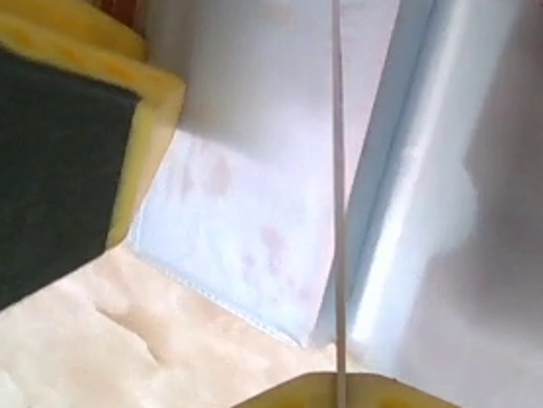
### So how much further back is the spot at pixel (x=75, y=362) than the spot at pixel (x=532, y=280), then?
3.6 inches

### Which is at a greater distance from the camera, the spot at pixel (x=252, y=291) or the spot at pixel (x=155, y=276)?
the spot at pixel (x=155, y=276)

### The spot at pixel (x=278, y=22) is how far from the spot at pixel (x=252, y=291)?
2.6 inches

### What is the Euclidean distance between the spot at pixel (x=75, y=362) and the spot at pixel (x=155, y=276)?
2.0 inches

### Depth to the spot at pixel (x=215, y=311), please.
8.5 inches

